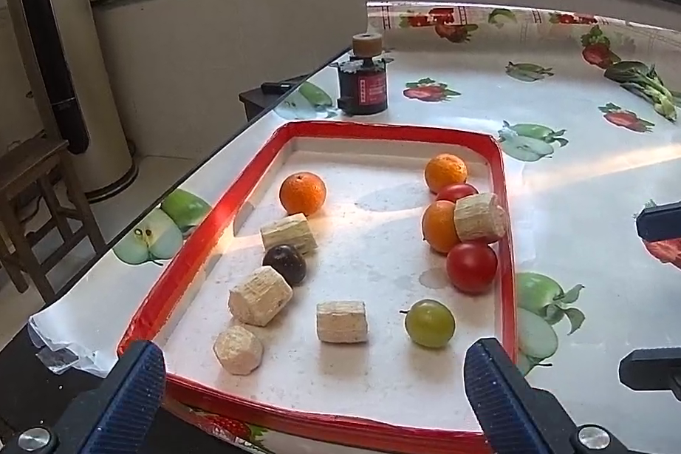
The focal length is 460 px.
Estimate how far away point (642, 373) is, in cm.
12.4
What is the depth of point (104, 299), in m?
0.286
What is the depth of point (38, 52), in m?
1.546
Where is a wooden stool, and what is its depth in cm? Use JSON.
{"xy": [30, 162], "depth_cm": 130.2}
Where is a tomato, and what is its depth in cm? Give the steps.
Pixel: (473, 262)
Edge pixels: (467, 293), (475, 241)
Size in pixels = sqrt((475 - 467)**2 + (293 - 241)**2) = 53 px
Actual size ~ 3.2 cm
Depth = focal length * actual size / size in pixels = 460 * 3.2 / 53 = 27.8 cm
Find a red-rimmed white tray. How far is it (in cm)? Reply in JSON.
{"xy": [387, 392], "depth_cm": 22.5}
